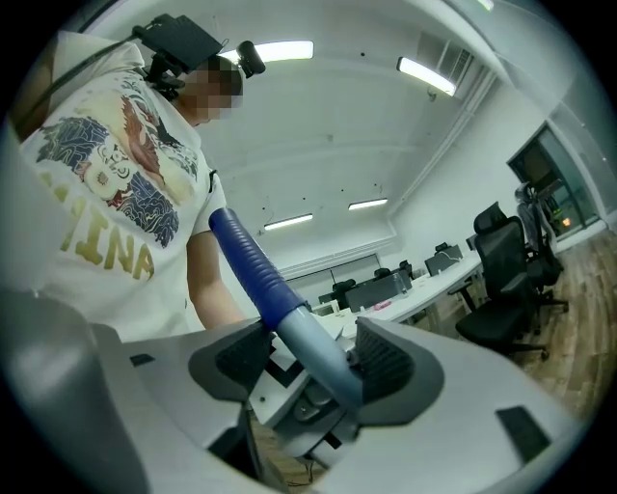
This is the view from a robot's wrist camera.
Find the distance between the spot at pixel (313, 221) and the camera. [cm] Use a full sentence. The distance from the camera to the spot at pixel (313, 221) is 521 centimetres.
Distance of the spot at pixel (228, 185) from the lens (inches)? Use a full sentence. The range from the camera to the spot at pixel (228, 185) is 115 inches.
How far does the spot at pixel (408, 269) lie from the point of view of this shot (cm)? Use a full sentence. The distance between the lens and the spot at pixel (408, 269) is 425 centimetres.
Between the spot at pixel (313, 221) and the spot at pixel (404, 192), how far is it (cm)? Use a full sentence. The straight-line distance between the spot at pixel (404, 192) and the spot at pixel (313, 221) is 332 centimetres.
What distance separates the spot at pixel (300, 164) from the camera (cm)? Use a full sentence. Along the camera's viewing axis, the spot at pixel (300, 164) is 298 centimetres out.
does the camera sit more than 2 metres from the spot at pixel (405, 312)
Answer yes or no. no
